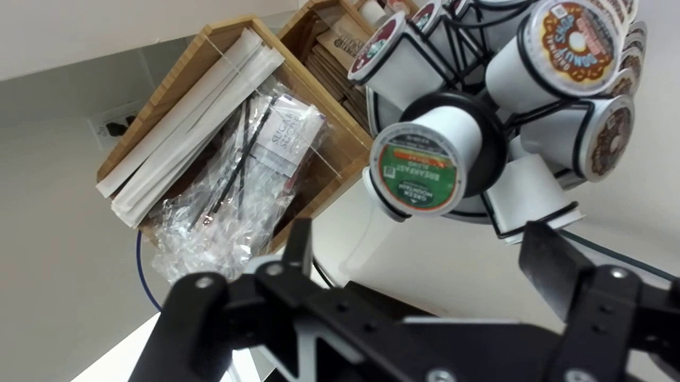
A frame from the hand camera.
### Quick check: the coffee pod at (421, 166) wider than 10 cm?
nope

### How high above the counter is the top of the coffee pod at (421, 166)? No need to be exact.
38 cm

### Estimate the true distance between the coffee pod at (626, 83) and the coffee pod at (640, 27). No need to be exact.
14 cm

